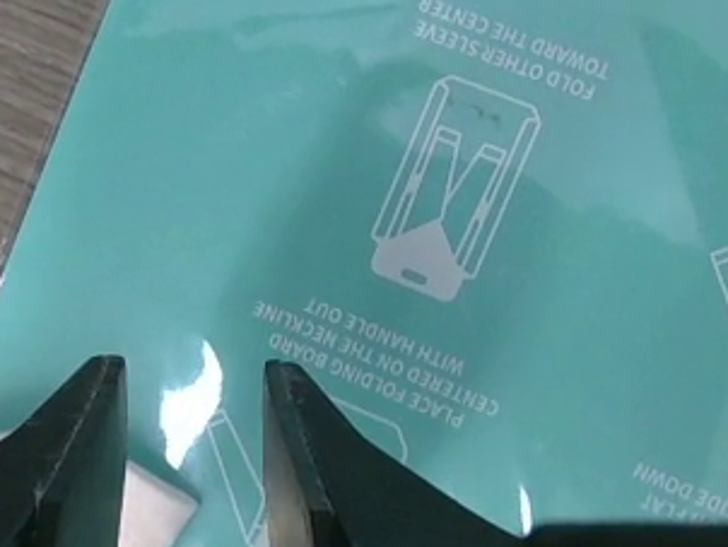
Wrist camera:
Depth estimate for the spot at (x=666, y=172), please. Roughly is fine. 20 centimetres
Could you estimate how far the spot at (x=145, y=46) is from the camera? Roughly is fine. 20 centimetres
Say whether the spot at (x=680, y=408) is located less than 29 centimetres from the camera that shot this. yes
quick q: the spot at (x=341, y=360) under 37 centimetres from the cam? yes
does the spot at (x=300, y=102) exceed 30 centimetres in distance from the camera no
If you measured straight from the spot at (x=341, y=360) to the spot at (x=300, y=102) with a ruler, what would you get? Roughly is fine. 6 centimetres
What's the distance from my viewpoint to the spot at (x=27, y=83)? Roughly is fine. 20 centimetres
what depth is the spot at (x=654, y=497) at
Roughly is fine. 20 centimetres
